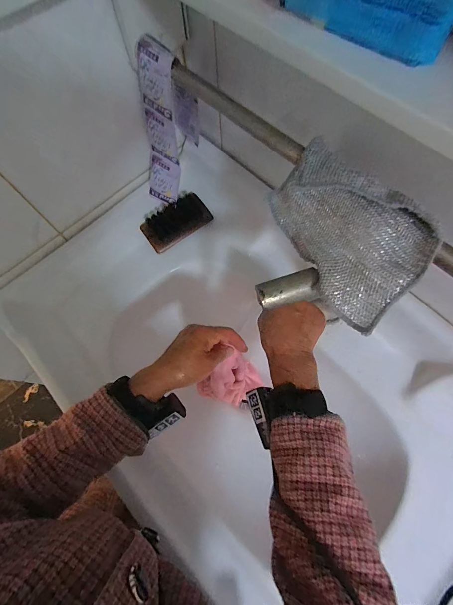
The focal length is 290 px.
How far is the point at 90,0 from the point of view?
313mm

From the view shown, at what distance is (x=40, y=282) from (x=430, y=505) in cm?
68.8

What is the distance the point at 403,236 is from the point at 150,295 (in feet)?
1.344

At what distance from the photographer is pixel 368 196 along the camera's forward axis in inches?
9.77

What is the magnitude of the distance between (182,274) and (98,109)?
279mm

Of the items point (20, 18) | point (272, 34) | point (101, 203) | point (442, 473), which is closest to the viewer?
point (272, 34)

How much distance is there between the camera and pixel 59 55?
1.088ft

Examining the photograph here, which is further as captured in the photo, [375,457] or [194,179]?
[194,179]

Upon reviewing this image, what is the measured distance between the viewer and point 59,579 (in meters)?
0.187

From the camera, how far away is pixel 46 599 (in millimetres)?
175

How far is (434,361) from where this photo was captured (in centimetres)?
42.5

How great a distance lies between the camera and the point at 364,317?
0.857 ft

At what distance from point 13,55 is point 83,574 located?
0.458 meters

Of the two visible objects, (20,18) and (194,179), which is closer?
(20,18)

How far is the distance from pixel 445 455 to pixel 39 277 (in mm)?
693

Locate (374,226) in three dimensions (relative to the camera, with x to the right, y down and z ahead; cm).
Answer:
(13.0, -6.6, 25.6)

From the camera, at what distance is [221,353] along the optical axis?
0.386m

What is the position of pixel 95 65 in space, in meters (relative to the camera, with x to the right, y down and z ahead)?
(-0.166, -0.301, 0.369)

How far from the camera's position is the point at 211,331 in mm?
368

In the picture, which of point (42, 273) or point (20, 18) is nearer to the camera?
point (20, 18)

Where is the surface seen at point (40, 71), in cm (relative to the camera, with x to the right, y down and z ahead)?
(-20.9, -25.9, 32.6)

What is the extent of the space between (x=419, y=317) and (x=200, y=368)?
0.326m

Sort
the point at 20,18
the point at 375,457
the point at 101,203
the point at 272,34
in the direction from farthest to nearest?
the point at 101,203 > the point at 375,457 > the point at 20,18 > the point at 272,34
